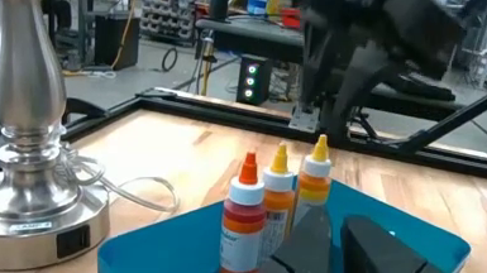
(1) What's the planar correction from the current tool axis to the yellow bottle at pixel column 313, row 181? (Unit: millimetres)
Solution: left: 2 millimetres / down: 101 millimetres
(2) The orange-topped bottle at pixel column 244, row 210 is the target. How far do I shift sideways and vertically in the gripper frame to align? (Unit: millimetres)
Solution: left: 58 millimetres / down: 99 millimetres
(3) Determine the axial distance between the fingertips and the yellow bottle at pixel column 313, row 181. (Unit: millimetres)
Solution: 262 millimetres
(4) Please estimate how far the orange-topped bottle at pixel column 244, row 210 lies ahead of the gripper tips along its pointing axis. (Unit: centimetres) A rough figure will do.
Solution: 20 centimetres
